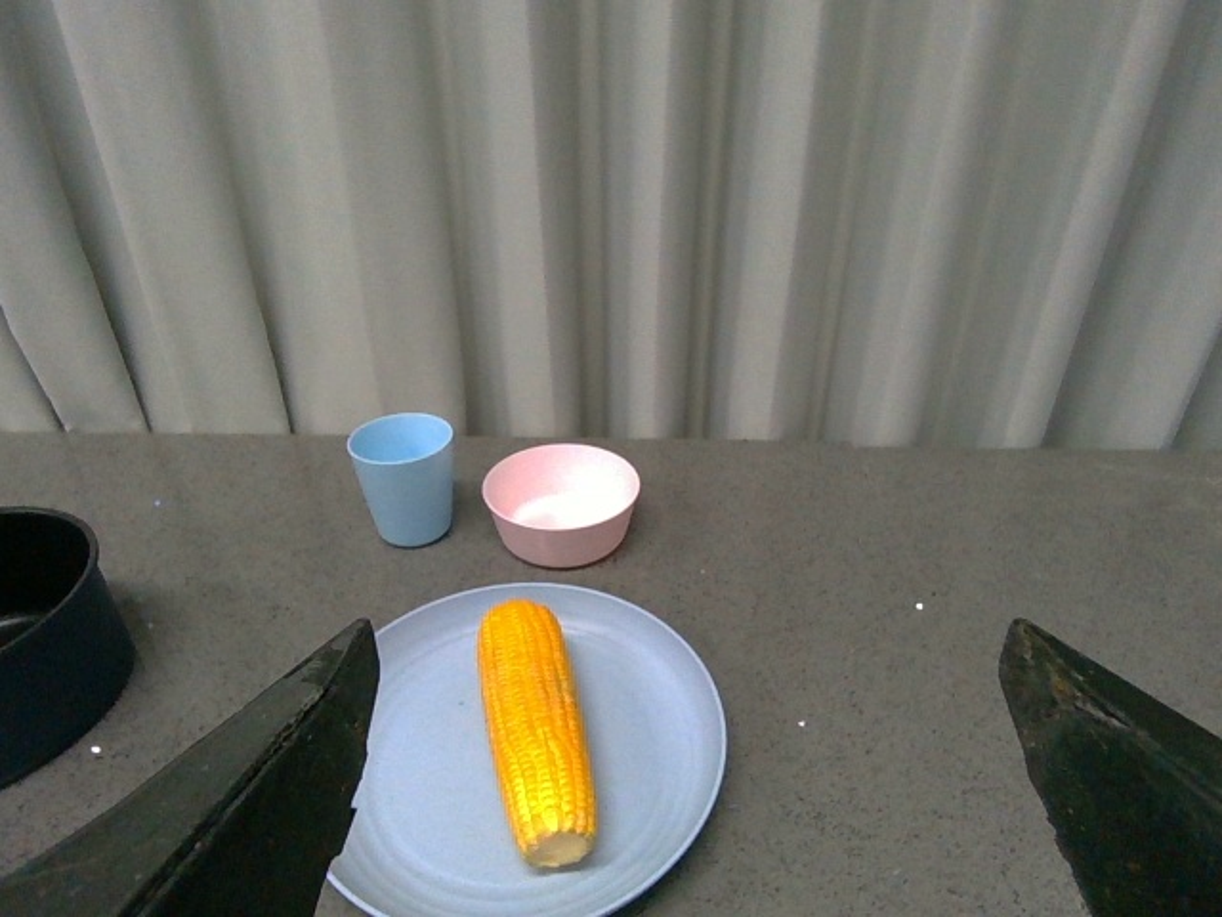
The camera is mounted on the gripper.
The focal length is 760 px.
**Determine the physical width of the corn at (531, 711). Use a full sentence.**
For the corn at (531, 711), the width is 47 millimeters.

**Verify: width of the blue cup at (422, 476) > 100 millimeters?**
No

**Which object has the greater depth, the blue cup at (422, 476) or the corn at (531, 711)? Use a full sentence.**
Comparing the corn at (531, 711) and the blue cup at (422, 476), the more distant object is the blue cup.

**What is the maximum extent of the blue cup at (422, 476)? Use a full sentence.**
Measured end to end, the blue cup at (422, 476) is approximately 104 millimeters.

